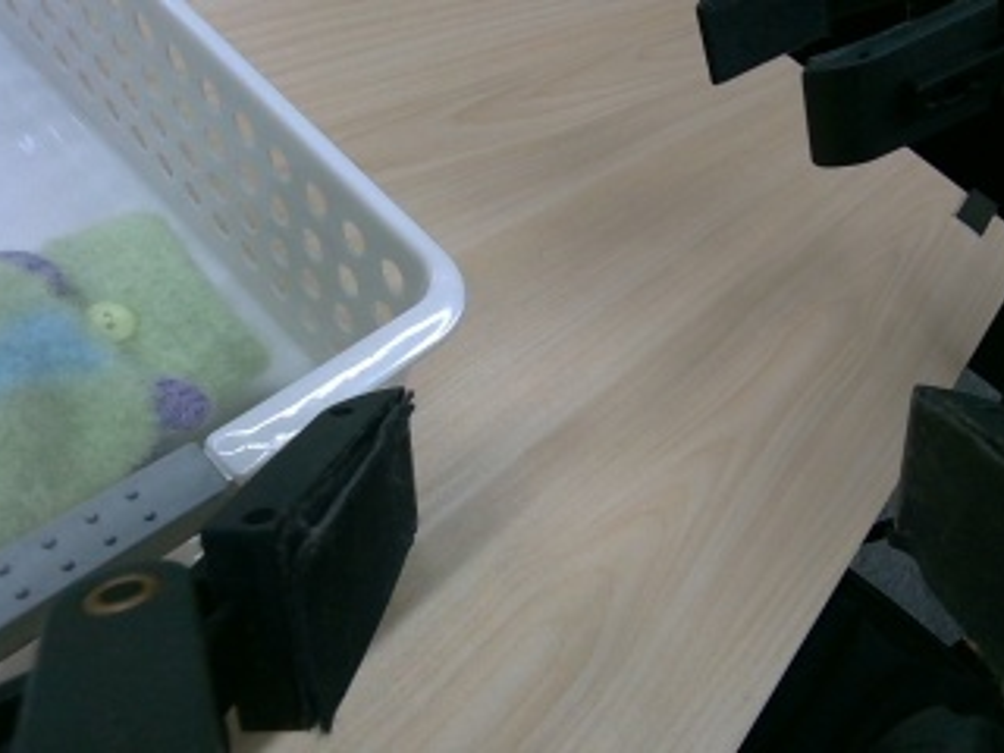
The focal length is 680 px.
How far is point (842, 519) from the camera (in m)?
0.256
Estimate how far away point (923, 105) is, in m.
0.144
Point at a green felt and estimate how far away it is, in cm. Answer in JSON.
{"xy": [123, 258], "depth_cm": 17.7}
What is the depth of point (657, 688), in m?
0.198
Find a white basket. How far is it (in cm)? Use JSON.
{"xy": [349, 277], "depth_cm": 17.7}
